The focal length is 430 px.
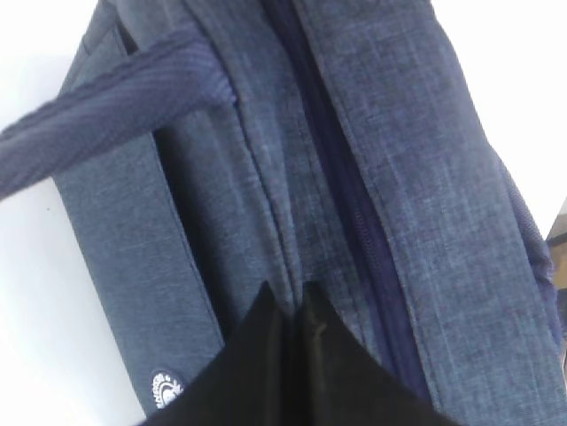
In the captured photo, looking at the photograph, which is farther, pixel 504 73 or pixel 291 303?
pixel 504 73

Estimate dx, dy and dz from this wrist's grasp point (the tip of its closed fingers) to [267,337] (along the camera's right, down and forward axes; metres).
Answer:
(-0.005, -0.004, -0.033)

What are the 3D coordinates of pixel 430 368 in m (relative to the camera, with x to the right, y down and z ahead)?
(0.039, 0.045, 0.115)

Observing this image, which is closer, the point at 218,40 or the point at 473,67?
the point at 218,40

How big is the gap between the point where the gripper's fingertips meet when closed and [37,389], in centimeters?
17.1

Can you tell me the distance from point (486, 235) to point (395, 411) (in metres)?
0.06

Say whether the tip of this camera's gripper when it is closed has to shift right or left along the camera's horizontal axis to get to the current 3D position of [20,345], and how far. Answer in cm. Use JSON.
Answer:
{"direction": "left", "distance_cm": 13.3}

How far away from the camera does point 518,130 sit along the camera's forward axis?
452 mm

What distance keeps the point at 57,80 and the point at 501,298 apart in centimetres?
24.2

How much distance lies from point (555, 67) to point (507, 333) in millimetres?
503

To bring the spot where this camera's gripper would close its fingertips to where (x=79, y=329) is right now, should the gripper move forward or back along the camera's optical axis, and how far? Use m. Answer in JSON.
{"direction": "forward", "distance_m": 0.111}

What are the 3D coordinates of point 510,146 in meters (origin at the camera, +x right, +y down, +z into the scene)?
(0.229, -0.052, 0.442)

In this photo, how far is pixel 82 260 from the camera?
0.24 meters

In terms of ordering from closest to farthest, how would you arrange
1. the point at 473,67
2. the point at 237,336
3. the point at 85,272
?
the point at 237,336
the point at 85,272
the point at 473,67

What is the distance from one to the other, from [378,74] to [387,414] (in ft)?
0.24

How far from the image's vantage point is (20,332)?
8.64 inches

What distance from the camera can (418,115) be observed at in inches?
4.15

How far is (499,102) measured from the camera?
443 millimetres

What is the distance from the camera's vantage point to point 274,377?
75mm

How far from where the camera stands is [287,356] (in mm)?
95

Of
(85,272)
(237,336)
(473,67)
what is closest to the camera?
(237,336)

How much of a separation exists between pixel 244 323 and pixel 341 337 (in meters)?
0.02

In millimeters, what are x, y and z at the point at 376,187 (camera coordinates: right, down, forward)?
(23, -3, 107)

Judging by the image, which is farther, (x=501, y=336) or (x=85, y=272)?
(x=85, y=272)

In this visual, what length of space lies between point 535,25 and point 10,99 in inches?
20.78

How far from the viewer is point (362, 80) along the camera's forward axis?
4.08 inches

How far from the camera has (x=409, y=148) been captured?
0.348 feet
